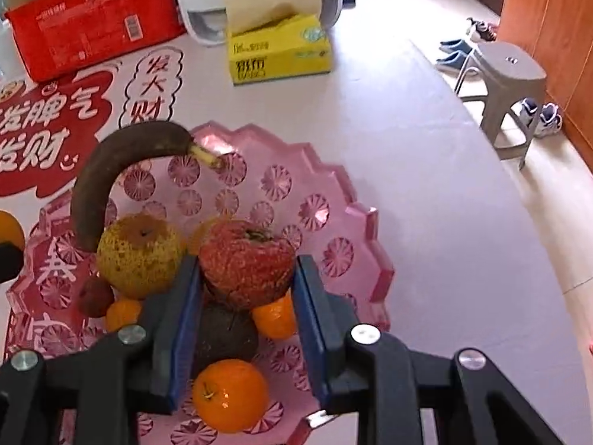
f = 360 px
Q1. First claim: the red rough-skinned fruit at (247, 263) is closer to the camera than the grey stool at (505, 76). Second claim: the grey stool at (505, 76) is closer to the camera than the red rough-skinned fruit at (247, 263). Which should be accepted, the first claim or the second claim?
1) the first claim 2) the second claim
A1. 1

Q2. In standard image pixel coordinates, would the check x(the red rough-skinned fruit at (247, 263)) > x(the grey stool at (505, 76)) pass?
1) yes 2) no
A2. 2

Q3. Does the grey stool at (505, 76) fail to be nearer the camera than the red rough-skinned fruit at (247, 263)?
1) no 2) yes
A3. 2

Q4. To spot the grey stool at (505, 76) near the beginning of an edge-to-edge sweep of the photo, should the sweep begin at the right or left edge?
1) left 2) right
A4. 2

